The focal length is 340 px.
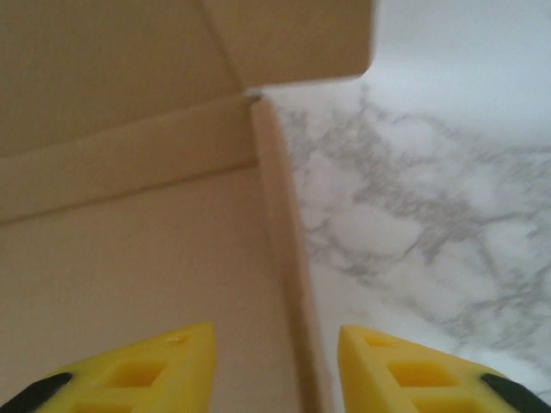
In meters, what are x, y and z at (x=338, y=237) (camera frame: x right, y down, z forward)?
(0.030, 0.013, 0.159)

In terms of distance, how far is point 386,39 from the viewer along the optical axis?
0.179 metres

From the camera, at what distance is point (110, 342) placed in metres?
0.169

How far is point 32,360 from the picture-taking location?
17.5cm

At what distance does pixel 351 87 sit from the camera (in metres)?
0.177

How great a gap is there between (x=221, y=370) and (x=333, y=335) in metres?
0.054

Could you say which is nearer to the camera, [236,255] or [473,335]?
[473,335]

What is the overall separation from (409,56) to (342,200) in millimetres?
84

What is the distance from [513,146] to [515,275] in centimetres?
5.8

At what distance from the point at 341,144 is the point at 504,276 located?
3.63 inches

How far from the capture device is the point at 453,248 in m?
0.148

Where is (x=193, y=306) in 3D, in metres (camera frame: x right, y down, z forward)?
(-0.040, 0.047, 0.165)

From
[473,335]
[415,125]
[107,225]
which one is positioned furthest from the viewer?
[107,225]

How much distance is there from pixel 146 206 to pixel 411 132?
0.467ft

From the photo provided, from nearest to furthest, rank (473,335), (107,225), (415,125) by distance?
(473,335) < (415,125) < (107,225)

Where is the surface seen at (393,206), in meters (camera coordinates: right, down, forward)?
(0.055, -0.001, 0.157)

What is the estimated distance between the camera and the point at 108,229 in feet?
0.607

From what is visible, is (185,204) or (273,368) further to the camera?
(185,204)

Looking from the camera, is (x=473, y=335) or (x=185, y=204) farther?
(x=185, y=204)

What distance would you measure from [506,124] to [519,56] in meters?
0.037

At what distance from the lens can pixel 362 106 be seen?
6.80 inches

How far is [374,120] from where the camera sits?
0.557 ft

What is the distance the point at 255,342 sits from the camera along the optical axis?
0.155 m
